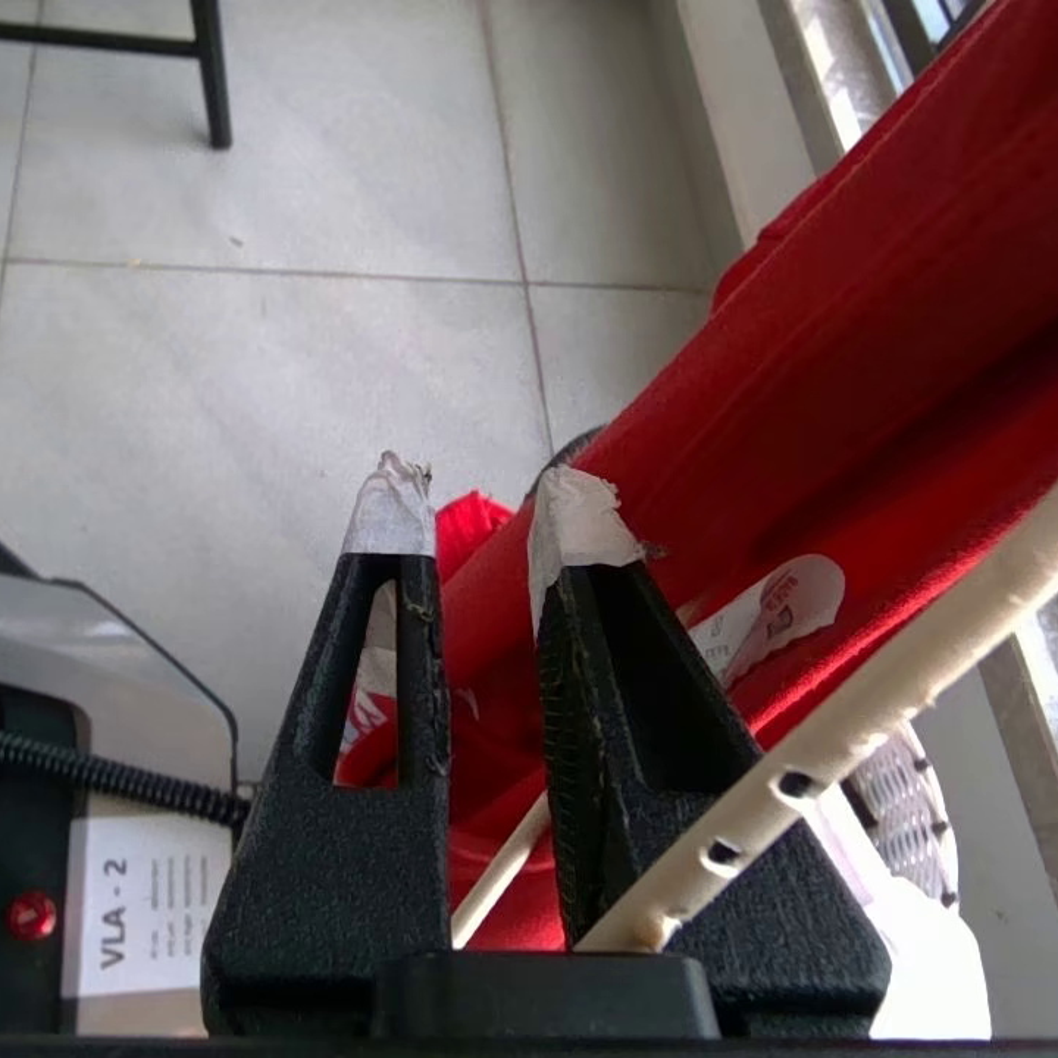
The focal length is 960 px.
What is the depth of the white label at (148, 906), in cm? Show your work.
Actual span: about 10.2 cm
Edges: (144, 991), (153, 815)
Span in pixels = sqrt((153 - 144)^2 + (991 - 815)^2) = 176 px
Depth = focal length * actual span / span in pixels = 960 * 10.2 / 176 = 55.6 cm
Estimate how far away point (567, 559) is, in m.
0.096
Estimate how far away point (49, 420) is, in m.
1.013
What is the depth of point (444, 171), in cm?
124.0
